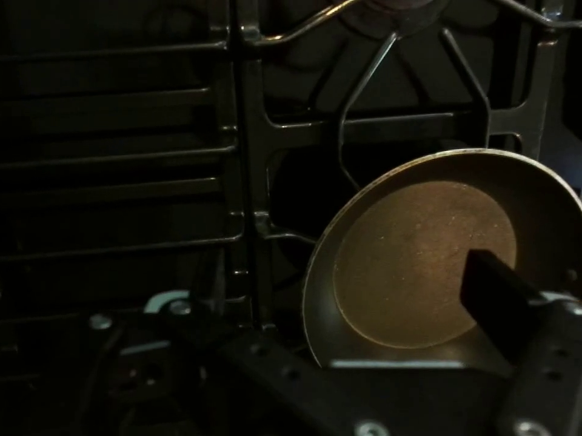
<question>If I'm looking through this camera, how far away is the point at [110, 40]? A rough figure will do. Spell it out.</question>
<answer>Twenty-nine centimetres.</answer>
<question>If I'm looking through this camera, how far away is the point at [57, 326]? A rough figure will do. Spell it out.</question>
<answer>Thirty-five centimetres.</answer>
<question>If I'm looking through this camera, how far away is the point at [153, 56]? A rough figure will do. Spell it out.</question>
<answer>Twenty-seven centimetres.</answer>
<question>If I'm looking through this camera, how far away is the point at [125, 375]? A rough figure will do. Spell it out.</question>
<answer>Eleven centimetres.</answer>
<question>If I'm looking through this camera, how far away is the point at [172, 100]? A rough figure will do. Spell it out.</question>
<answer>Thirty-one centimetres.</answer>
